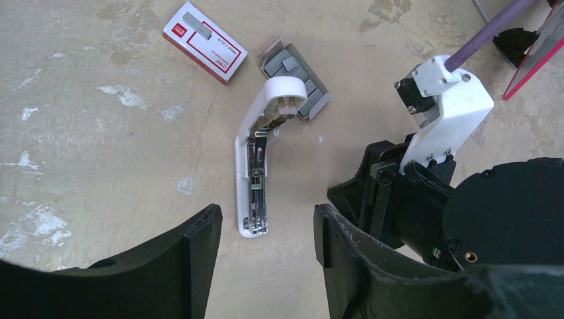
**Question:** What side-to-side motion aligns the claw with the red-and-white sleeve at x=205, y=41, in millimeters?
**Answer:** 65 millimeters to the left

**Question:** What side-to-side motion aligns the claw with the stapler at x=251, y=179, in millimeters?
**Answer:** 24 millimeters to the left

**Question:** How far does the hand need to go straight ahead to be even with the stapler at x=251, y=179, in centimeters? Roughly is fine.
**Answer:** About 9 centimeters

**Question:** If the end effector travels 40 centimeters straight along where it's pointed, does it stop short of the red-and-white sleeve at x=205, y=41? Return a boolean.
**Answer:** False

